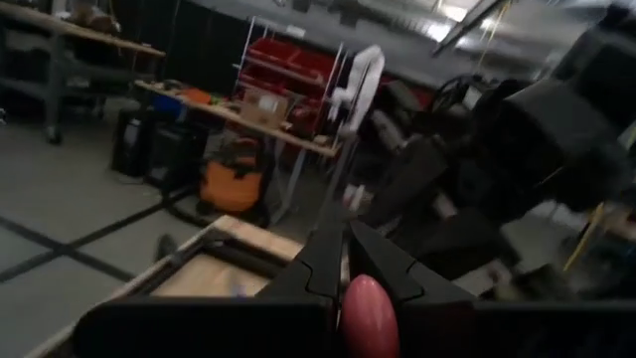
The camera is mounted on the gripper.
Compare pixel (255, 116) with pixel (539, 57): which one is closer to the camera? pixel (255, 116)
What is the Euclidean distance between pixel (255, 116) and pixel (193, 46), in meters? 2.18
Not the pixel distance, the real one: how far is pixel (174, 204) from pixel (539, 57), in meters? 4.24
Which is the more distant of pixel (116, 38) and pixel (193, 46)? pixel (193, 46)
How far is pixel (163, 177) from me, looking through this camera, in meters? 2.61
